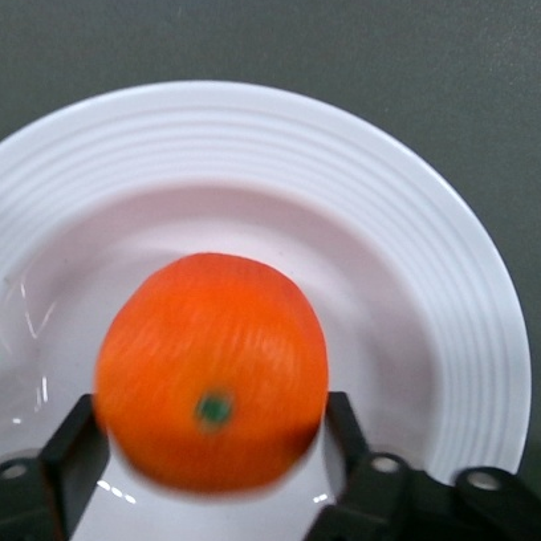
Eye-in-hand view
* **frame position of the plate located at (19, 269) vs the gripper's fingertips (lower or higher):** higher
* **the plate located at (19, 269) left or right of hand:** left
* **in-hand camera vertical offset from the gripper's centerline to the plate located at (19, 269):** up by 5.2 cm
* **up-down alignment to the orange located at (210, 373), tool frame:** up by 3.6 cm
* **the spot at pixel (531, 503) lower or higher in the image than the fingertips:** lower
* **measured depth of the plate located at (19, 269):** 17.4 cm
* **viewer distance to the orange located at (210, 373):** 11.9 cm
